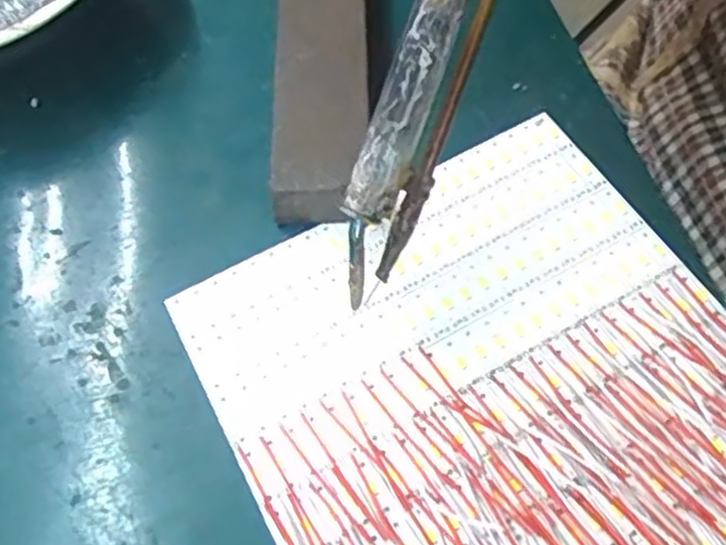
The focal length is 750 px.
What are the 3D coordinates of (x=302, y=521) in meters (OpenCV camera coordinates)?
(-0.016, 0.065, 0.203)

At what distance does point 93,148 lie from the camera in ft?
0.84

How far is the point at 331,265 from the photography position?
9.27 inches

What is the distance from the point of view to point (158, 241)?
0.24 meters

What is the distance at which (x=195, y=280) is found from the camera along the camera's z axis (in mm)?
235

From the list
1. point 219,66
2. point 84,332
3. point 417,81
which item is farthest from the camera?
point 219,66

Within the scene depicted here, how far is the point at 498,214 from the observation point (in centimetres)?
24.2

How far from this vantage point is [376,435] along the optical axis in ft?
0.70

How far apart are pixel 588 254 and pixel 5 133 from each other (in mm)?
201

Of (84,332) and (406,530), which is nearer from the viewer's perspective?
(406,530)

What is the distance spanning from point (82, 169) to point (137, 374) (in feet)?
0.26

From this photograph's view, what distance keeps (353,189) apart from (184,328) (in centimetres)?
7.3

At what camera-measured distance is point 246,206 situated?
0.804 ft

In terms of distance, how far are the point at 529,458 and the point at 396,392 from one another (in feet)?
0.13

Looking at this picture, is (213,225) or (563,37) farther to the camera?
(563,37)

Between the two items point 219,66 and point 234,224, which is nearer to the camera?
point 234,224

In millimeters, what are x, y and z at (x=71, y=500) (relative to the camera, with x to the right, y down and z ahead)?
(-79, 62, 206)

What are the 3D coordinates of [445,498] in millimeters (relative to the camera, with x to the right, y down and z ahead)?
(21, 59, 204)

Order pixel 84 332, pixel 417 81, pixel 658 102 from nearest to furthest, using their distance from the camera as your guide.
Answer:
pixel 417 81
pixel 84 332
pixel 658 102

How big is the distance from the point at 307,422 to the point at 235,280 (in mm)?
50

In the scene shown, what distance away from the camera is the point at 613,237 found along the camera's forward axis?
0.778 ft

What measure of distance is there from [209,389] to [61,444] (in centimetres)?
4.4

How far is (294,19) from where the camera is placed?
25.6cm
